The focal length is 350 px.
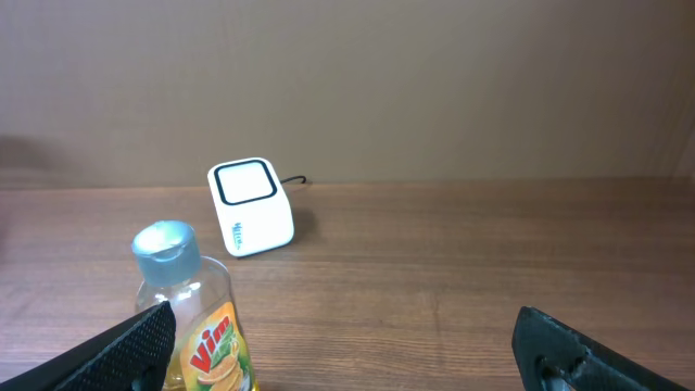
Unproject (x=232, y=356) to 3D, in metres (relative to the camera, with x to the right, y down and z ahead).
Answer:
(-0.070, 0.103, 0.222)

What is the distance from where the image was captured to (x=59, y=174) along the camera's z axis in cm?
67.3

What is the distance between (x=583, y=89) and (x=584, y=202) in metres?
0.174

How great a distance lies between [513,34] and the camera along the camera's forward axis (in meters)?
0.510

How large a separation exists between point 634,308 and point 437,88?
376 mm

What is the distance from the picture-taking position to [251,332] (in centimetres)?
33.7

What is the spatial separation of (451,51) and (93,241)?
0.592 meters

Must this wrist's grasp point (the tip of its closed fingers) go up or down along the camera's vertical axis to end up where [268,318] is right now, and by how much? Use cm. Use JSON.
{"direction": "down", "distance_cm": 8.9}

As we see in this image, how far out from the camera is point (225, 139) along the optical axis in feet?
2.027

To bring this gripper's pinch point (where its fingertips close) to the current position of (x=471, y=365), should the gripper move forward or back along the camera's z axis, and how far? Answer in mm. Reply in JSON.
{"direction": "forward", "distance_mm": 197}

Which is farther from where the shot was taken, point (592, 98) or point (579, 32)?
point (592, 98)

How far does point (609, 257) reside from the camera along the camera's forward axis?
408mm

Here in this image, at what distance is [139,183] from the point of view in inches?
26.36

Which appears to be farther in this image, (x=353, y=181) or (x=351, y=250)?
(x=353, y=181)

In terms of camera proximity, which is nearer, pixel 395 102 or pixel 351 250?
pixel 351 250

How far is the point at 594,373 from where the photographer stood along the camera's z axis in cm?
6.5

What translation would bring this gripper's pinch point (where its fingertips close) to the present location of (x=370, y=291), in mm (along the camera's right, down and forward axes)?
(29, 69, 285)

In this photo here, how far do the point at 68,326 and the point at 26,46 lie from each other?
0.491 m

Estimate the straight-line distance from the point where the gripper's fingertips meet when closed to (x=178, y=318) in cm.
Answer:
13.9

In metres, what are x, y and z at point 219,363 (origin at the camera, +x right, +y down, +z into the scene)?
(-0.075, 0.102, 0.213)

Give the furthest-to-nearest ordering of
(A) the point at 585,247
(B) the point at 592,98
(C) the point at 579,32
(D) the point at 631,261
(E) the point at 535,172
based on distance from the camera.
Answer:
(E) the point at 535,172 → (B) the point at 592,98 → (C) the point at 579,32 → (A) the point at 585,247 → (D) the point at 631,261

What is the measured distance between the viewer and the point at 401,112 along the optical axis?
0.574 metres

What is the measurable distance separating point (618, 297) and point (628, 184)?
0.316m

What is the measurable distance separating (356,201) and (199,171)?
304mm

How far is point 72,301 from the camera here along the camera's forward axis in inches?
15.28

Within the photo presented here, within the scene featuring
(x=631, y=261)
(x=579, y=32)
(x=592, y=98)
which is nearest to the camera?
(x=631, y=261)

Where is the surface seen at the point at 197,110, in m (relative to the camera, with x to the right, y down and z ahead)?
(-0.249, -0.144, 0.596)
